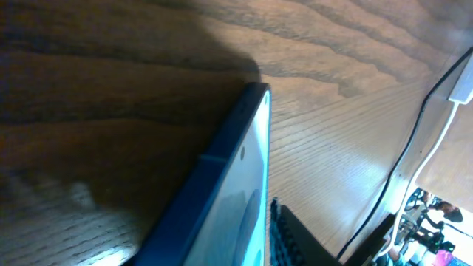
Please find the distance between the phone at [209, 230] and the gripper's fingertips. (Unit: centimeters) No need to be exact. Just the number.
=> 3
